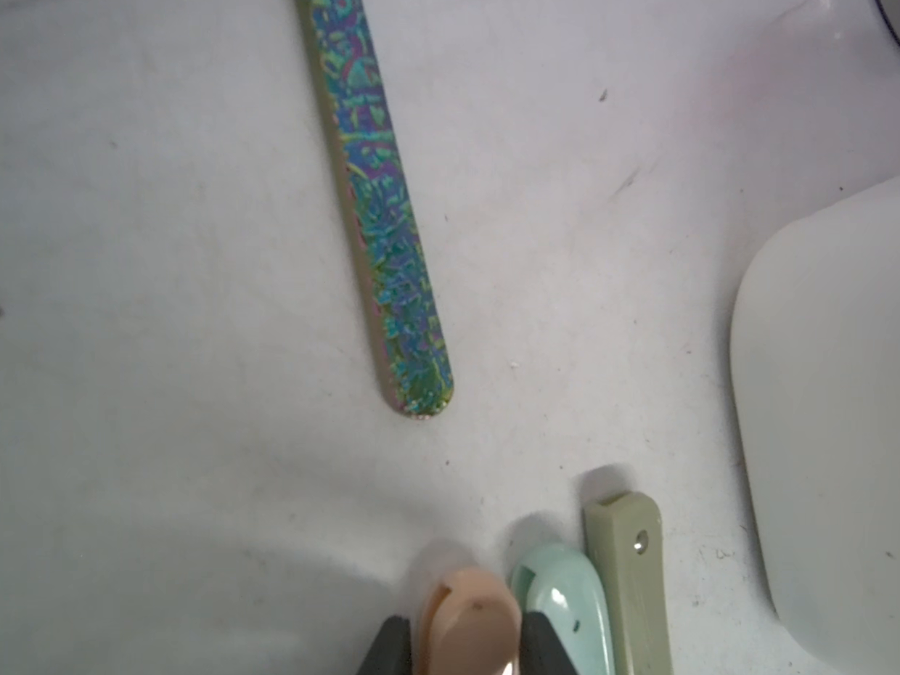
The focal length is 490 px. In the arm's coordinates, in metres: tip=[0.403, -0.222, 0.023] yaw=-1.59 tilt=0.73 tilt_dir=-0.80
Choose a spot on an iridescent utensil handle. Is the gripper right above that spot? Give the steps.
Iridescent utensil handle: pixel (373, 170)
Where the gripper would land: (446, 635)
Gap right in the picture ≈ -0.016 m
Gap up in the picture ≈ 0.083 m
Picture right, in the arm's axes = (cos(yaw), sin(yaw)) = (cos(-1.59), sin(-1.59)) = (-0.019, -1.000)
Picture up, in the arm's axes = (-sin(yaw), cos(yaw)) = (1.000, -0.019)
Move = gap right × picture right + gap up × picture up = -0.016 × (-0.019, -1.000) + 0.083 × (1.000, -0.019) = (0.083, 0.014) m
Target = tip + move = (0.403, -0.222) + (0.083, 0.014) = (0.486, -0.208) m
Distance to move = √(0.083² + 0.014²) = 0.084 m
Lined up (within 0.02 m)? 0.084 ≥ 0.02, so no
